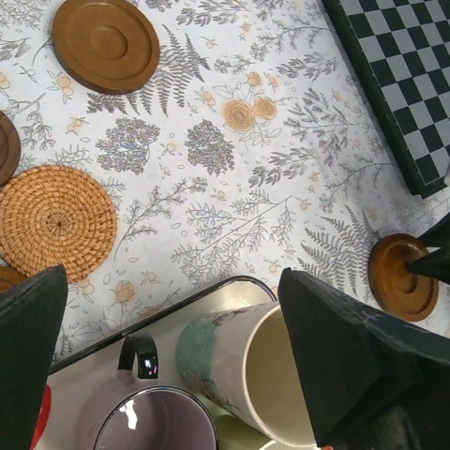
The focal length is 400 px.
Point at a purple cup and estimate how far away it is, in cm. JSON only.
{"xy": [143, 414], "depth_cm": 34.6}
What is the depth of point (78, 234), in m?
0.360
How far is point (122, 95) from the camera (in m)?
0.410
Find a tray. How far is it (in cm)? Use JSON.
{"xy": [82, 370], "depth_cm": 33.7}
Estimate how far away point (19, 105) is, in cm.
36.9
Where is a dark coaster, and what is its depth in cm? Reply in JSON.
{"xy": [104, 33], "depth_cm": 41.0}
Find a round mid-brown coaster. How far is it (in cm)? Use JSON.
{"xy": [52, 215], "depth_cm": 35.4}
